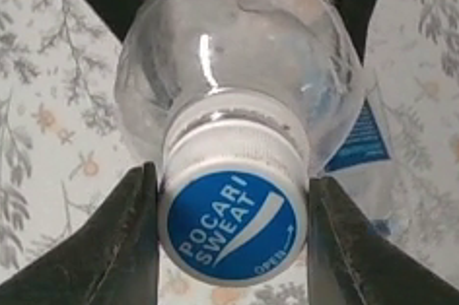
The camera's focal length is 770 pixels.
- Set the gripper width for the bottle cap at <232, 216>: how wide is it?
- around 0.026 m
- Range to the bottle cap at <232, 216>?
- around 0.138 m
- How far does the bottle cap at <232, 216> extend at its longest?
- around 0.038 m
